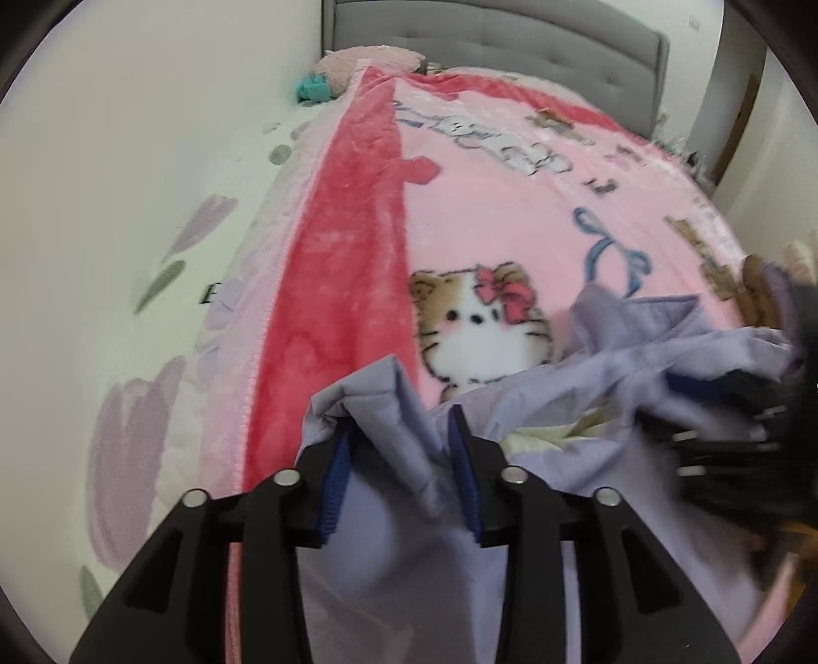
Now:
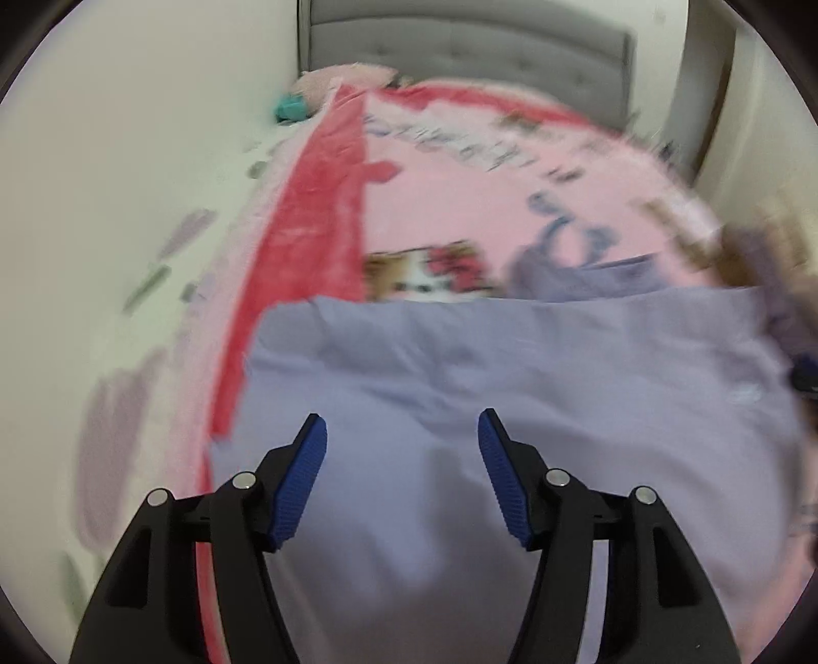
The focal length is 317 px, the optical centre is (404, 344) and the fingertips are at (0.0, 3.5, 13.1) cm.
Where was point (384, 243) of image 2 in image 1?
[430, 259]
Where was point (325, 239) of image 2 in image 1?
[366, 250]
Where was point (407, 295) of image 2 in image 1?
[460, 327]
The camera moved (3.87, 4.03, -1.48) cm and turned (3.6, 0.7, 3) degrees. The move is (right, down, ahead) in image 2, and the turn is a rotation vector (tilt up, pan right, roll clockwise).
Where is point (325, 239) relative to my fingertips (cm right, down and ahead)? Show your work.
Same point in image 1: (366, 250)
Lens distortion: too large to triangulate
Depth ~ 31.5 cm
Right of the camera ~ -8.3 cm
Down from the camera ~ -11.0 cm
Offset = (right, down, depth) - fingertips = (-8.3, -11.0, 31.5) - (0.0, 3.5, 13.1) = (-8.3, -14.5, 18.4) cm
Would the fingertips close on that exact spot? no
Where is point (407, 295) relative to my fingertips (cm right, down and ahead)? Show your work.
Same point in image 1: (460, 327)
Lens distortion: small
Without the rotation = (460, 327) rotated by (-3.6, -0.7, -3) degrees = (455, 344)
Disparity in y = 344 - 295 = 49 px
Pixels from centre = 344 - 344 = 0 px
Depth = (focal length * move down - pixels from centre * move ahead) / disparity = (317 * 4.03 - 0 * (-1.48)) / 49 = (1277.51 - 0) / 49 = 1277.51 / 49 = 26.1 cm
Right of the camera = (x - centre x) * depth / focal length = (407 - 404) * 26.1 / 317 = 0.2 cm
Down from the camera = (y - centre y) * depth / focal length = (295 - 344) * 26.1 / 317 = -4.0 cm
Offset = (right, down, depth) - fingertips = (0.2, -4.0, 26.1) - (0.0, 3.5, 13.1) = (0.2, -7.5, 13.0) cm
Would the fingertips close on that exact spot? no
